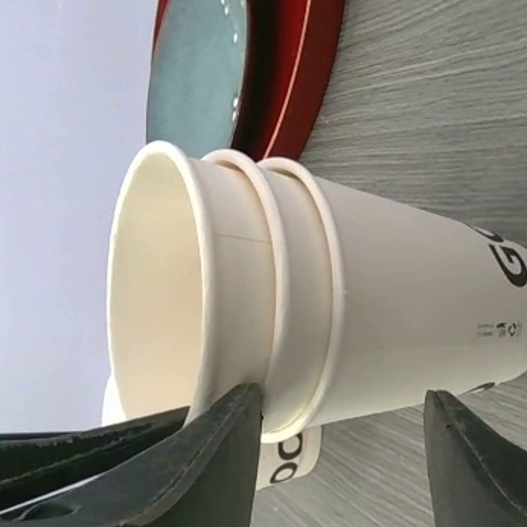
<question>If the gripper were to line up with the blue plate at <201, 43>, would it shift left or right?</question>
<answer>left</answer>
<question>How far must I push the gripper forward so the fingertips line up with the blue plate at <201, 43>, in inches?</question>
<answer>16.1 inches</answer>
